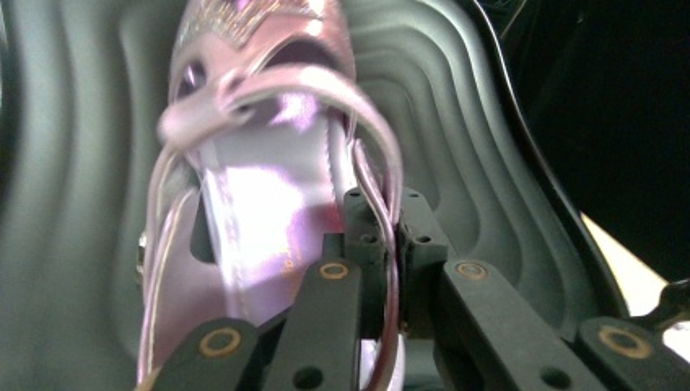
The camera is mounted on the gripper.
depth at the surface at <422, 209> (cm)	9.7
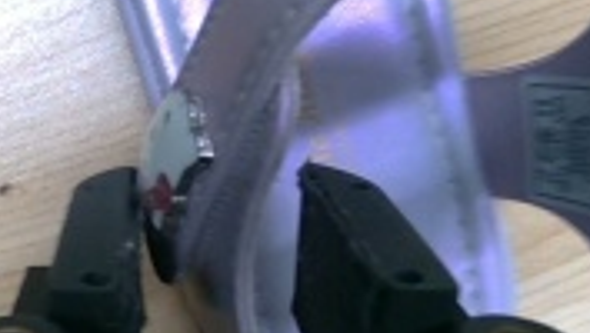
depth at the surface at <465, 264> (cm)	13.2
